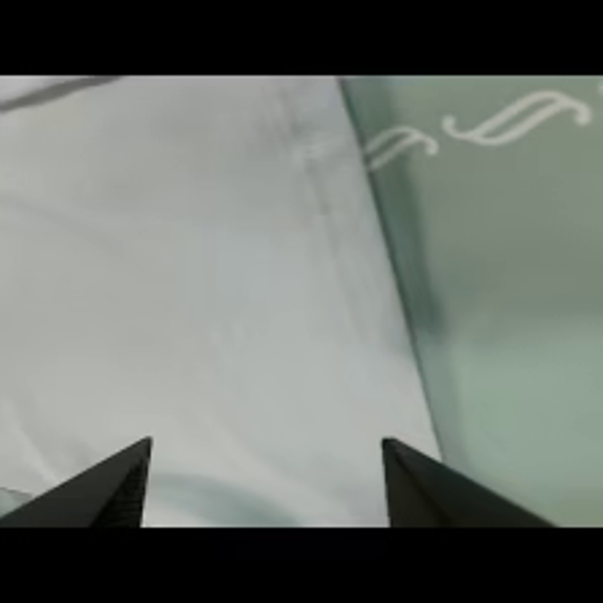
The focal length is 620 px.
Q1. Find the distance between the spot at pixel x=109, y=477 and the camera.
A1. 159 mm, roughly.

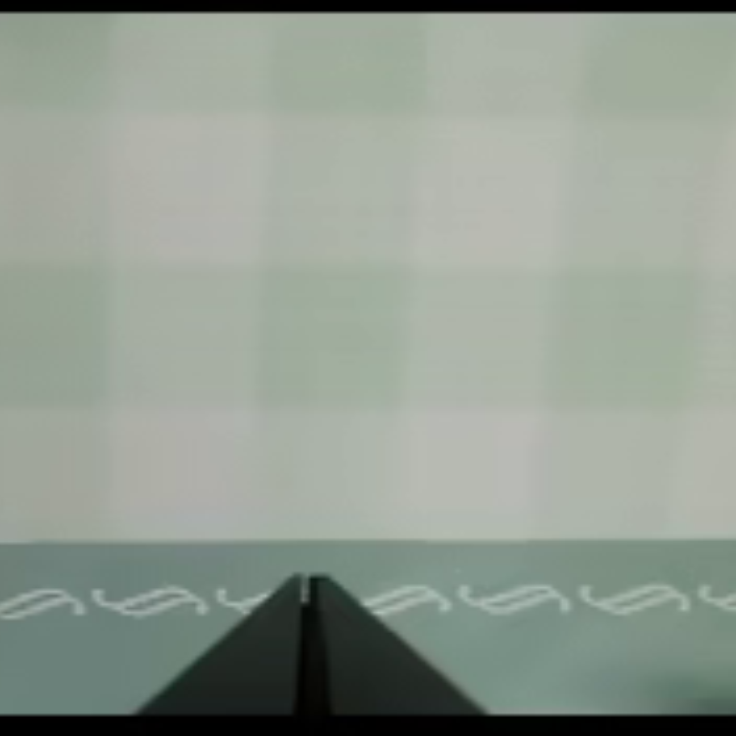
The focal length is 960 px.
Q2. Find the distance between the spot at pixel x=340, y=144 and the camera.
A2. 269 mm, roughly.

